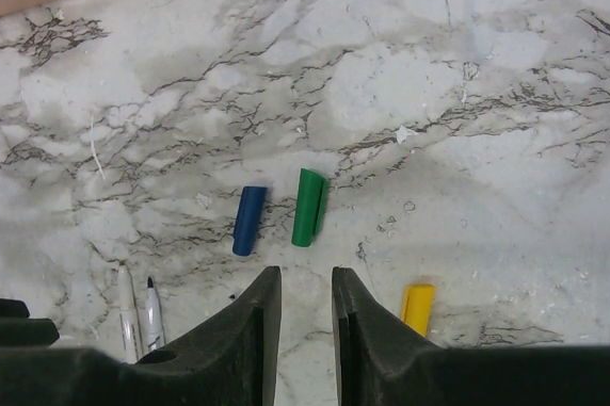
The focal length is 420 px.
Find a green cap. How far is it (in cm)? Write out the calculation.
Position in the image: (314, 184)
Edges: (305, 246), (314, 173)
Span in pixels = sqrt((314 - 305)^2 + (246 - 173)^2) = 74 px
True span ≈ 4.0 cm
Depth = focal length * true span / span in pixels = 420 * 4.0 / 74 = 22.7 cm
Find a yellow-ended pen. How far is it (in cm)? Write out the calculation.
Position in the image: (417, 302)
Edges: (403, 305), (430, 310)
Span in pixels = sqrt((430 - 403)^2 + (310 - 305)^2) = 27 px
True span ≈ 1.4 cm
Depth = focal length * true span / span in pixels = 420 * 1.4 / 27 = 21.8 cm
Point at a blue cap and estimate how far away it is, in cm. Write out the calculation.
Position in the image: (252, 203)
Edges: (239, 255), (255, 187)
Span in pixels = sqrt((255 - 239)^2 + (255 - 187)^2) = 70 px
True span ≈ 4.0 cm
Depth = focal length * true span / span in pixels = 420 * 4.0 / 70 = 24.0 cm
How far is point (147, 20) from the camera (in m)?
0.242
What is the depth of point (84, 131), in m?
0.265
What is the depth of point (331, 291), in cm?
23.8
